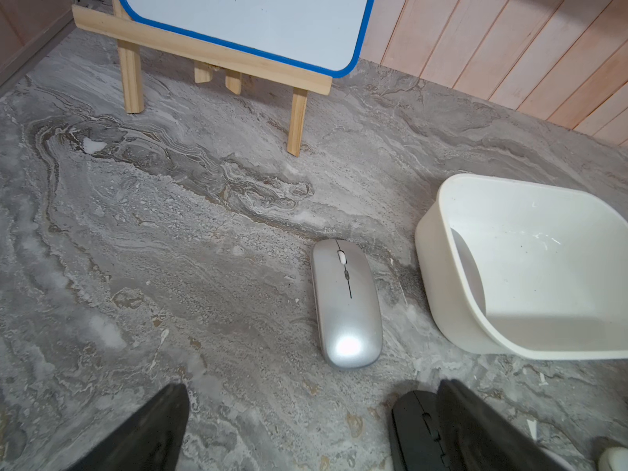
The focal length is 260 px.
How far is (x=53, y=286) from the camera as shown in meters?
0.200

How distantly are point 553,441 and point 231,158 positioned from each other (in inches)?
15.50

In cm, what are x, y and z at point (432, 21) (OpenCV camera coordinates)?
(18.4, -31.2, 41.8)

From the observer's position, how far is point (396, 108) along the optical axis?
0.405 metres

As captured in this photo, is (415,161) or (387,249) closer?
(387,249)

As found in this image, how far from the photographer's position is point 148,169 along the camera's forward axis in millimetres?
265

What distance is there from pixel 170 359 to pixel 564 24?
656 mm

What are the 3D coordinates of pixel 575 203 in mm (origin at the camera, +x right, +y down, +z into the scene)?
(292, -33, 296)

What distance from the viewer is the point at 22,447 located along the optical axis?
0.512 ft

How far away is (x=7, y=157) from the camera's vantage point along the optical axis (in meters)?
0.239

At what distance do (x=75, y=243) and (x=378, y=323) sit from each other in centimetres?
25.8

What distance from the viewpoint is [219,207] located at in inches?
10.32

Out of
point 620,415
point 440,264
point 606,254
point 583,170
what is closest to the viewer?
point 440,264

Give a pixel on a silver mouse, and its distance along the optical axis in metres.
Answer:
(346, 301), 0.219 metres

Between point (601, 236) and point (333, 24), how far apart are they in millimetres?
353

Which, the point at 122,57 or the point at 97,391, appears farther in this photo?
the point at 122,57

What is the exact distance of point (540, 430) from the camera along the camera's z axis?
22.9 centimetres

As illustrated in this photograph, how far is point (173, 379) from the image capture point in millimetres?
189
